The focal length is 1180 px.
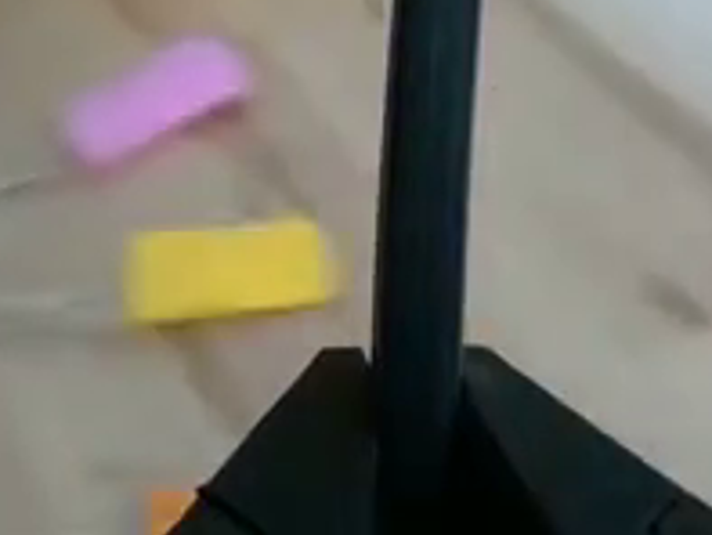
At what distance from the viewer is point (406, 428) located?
9.0 centimetres

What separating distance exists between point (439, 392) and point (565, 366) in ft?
0.812

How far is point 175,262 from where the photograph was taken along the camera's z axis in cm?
34.6

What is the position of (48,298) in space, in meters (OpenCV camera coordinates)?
(-0.091, 0.009, 0.347)

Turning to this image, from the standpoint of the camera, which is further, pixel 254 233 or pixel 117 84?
pixel 117 84

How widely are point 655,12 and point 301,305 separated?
6.31 inches

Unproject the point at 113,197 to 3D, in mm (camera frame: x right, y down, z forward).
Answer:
(-76, -22, 365)

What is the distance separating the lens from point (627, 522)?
0.074 metres

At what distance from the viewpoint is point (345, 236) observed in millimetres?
355

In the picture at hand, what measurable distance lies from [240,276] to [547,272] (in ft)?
0.293

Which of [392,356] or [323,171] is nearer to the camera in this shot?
[392,356]

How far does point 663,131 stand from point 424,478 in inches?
11.84

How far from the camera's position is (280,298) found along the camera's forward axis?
340 mm

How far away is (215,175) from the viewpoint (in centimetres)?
36.8

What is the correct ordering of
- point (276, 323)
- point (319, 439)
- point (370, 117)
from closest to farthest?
point (319, 439) → point (276, 323) → point (370, 117)

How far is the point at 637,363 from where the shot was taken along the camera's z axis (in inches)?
13.02

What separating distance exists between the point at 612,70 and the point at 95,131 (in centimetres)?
16.8

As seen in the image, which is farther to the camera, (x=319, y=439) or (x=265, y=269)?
(x=265, y=269)

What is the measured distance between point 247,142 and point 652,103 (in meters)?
0.129

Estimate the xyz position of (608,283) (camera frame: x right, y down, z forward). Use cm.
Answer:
(7.3, 0.4, 34.4)

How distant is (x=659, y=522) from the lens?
74 millimetres

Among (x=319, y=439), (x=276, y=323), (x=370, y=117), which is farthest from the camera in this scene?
(x=370, y=117)

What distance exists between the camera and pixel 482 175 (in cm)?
36.4
